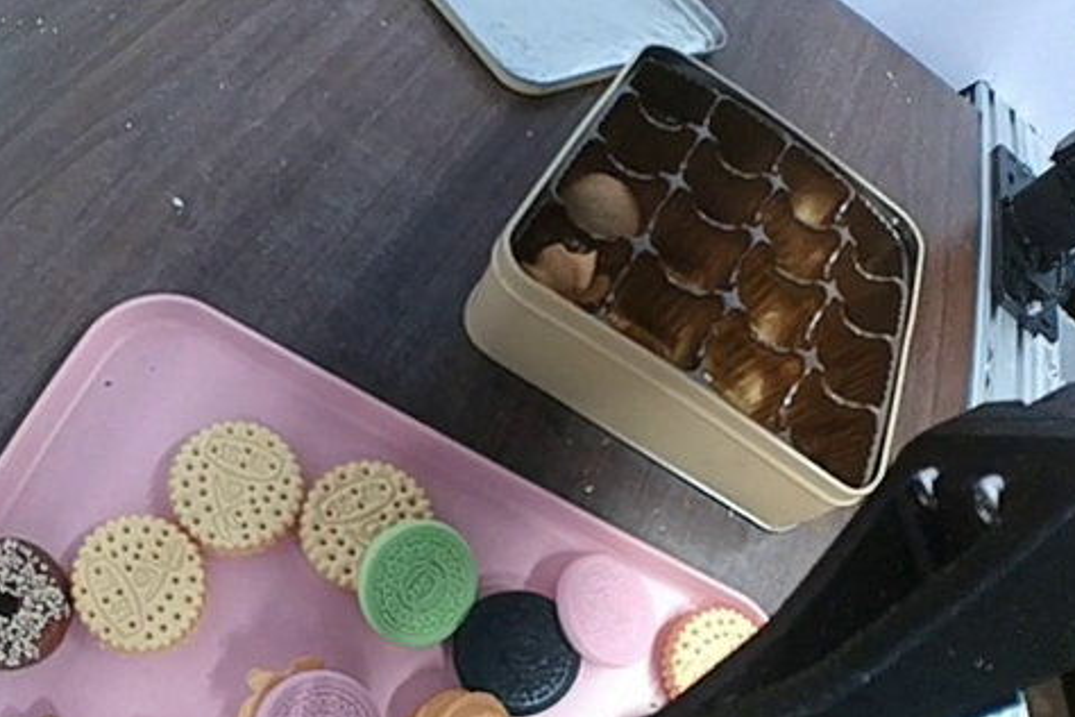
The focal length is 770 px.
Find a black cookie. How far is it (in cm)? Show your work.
Location: (515, 654)
Edge pixels: (467, 619), (572, 682)
Span in pixels = √((572 - 467)² + (682 - 619)²) = 122 px
Real span ≈ 4.4 cm
Distance from the camera = focal length · real span / span in pixels = 770 · 4.4 / 122 = 27.8 cm
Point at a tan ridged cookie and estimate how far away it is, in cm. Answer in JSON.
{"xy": [139, 575], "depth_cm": 22.8}
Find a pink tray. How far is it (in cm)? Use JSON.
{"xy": [164, 368], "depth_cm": 26.4}
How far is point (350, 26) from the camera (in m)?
0.36
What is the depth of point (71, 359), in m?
0.24
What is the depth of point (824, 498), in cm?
29.3
